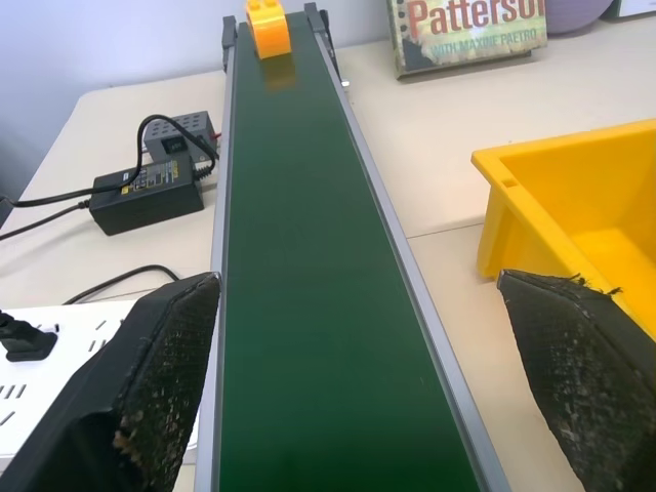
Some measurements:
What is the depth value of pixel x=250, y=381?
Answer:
15.4 cm
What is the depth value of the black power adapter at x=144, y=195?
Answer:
32.6 cm
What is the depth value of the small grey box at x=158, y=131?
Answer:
39.0 cm
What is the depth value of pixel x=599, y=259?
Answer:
25.5 cm
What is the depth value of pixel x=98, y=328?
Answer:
23.7 cm
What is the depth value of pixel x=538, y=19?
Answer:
44.7 cm
